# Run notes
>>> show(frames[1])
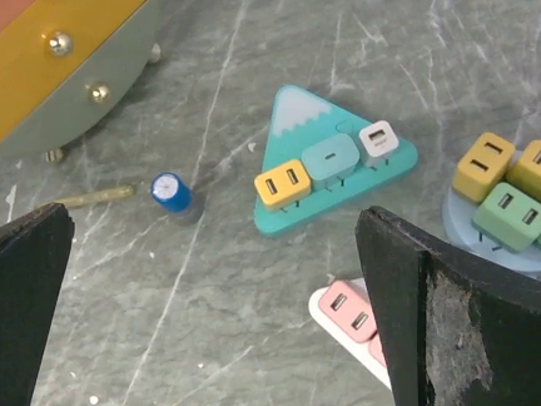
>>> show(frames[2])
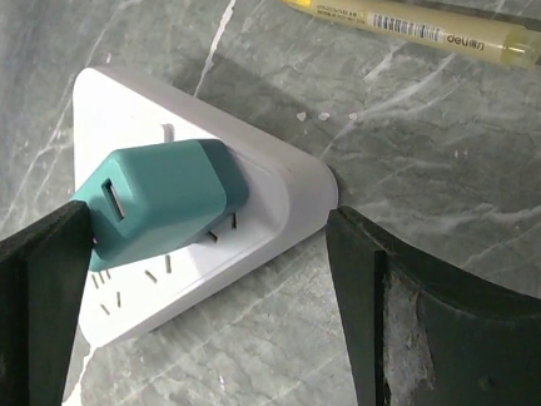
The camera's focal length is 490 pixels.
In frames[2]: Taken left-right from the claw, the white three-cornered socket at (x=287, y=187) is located 2cm right.
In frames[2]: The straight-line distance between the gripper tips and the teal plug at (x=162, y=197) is 2cm.
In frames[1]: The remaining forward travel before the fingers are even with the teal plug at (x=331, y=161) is 16cm.
